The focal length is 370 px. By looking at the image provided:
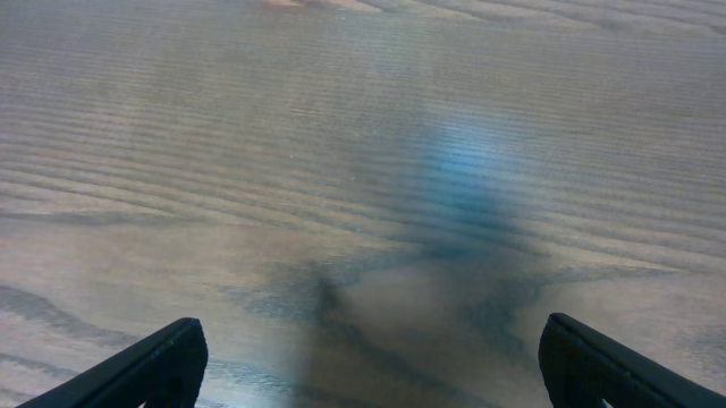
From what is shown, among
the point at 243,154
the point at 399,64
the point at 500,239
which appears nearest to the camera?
the point at 500,239

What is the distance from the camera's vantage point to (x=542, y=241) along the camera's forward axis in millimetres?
195

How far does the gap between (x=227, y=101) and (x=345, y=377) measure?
18.0 centimetres

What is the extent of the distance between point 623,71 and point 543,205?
0.407 ft

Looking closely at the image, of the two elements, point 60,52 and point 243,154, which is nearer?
point 243,154

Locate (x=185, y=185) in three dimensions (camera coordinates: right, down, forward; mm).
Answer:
(-103, -12, 210)

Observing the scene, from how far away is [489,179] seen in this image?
211mm

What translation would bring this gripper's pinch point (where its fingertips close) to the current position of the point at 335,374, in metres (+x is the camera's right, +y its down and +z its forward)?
(-0.013, 0.044, 0.073)

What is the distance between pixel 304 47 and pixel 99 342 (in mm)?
213

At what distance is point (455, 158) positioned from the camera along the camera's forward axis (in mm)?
217

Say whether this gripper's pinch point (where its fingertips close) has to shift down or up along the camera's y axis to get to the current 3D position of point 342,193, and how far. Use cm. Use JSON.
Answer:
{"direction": "up", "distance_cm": 4.1}

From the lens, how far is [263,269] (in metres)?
0.19

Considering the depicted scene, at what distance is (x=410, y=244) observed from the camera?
0.638 ft

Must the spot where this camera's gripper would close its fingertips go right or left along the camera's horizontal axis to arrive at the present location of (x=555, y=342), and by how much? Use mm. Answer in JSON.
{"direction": "right", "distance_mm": 42}

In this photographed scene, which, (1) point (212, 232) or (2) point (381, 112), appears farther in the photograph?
(2) point (381, 112)

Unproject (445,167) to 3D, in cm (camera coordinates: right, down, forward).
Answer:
(4.6, -2.2, 21.4)

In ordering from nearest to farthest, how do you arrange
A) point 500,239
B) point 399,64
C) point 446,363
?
point 446,363
point 500,239
point 399,64

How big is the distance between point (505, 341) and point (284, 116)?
0.18 metres

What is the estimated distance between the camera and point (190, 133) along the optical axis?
0.740 feet

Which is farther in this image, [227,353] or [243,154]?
[243,154]

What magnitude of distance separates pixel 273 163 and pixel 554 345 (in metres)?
0.17

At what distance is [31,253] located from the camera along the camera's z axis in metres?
0.19

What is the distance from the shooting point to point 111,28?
0.27 meters

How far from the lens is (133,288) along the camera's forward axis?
0.18 m

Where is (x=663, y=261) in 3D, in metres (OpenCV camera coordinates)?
(0.155, 0.029, 0.190)

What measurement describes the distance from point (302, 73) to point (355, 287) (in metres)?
0.15

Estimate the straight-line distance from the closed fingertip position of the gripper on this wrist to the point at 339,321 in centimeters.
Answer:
8.6
